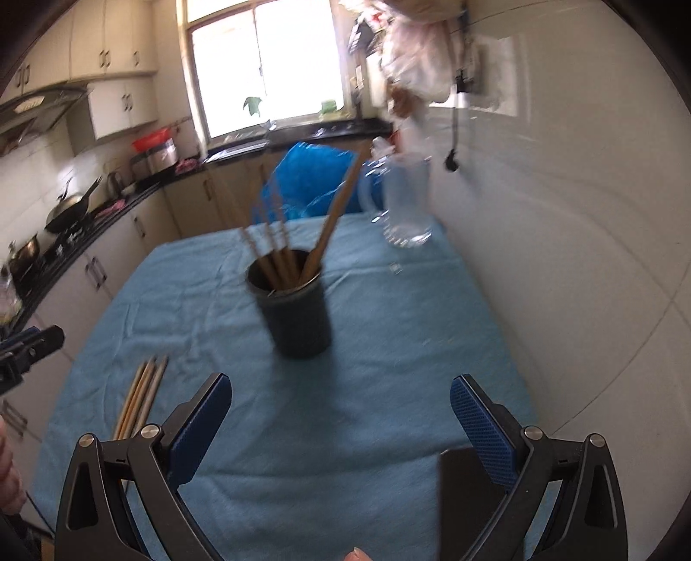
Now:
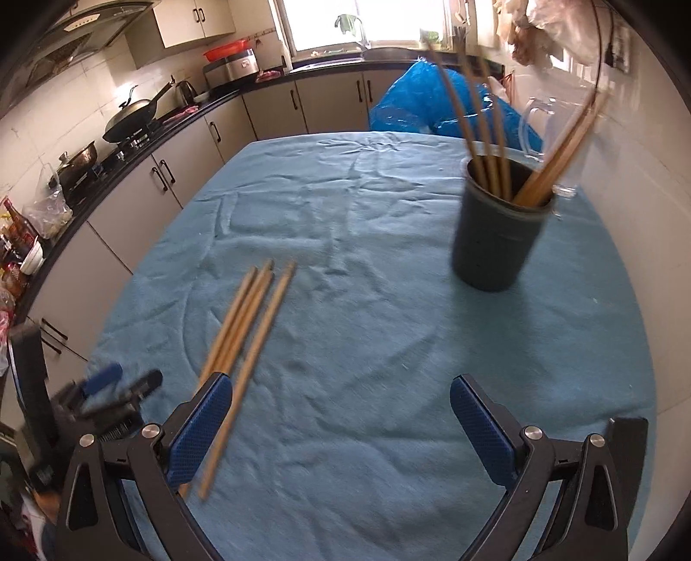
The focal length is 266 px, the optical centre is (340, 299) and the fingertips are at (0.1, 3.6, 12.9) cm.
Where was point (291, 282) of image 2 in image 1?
[165, 370]
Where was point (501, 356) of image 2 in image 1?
[305, 411]
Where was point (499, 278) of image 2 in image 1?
[301, 348]
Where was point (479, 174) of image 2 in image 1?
[266, 271]
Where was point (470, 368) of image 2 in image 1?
[277, 422]
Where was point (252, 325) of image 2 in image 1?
[142, 402]
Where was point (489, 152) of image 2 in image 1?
[275, 247]
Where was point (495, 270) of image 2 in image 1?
[301, 343]
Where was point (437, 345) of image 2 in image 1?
[253, 407]
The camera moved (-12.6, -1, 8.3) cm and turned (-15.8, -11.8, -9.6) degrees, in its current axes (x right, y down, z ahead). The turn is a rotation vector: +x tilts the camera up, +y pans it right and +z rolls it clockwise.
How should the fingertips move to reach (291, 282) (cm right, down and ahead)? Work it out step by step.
In image 1: (165, 370)
Lens distortion: too large to triangulate
Depth ≈ 25.9 cm
Right of the camera = (x - centre x) × depth / focal length = (291 - 340) × 25.9 / 266 = -4.8 cm
Down from the camera = (y - centre y) × depth / focal length = (282 - 299) × 25.9 / 266 = -1.7 cm
Offset = (right, down, depth) - fingertips = (-4.8, -1.7, 25.9) - (0.1, 3.6, 12.9) = (-4.9, -5.3, 13.0) cm
Between the fingers? no
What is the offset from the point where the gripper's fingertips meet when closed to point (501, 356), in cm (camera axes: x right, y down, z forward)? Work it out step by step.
In image 1: (305, 411)
Lens distortion: too large to triangulate
Depth ≈ 18.5 cm
Right of the camera ≈ 13.2 cm
Down from the camera ≈ 4.7 cm
Offset = (right, down, depth) - fingertips = (13.2, 4.7, 18.5) - (0.1, 3.6, 12.9) = (13.1, 1.1, 5.6) cm
Between the fingers? no
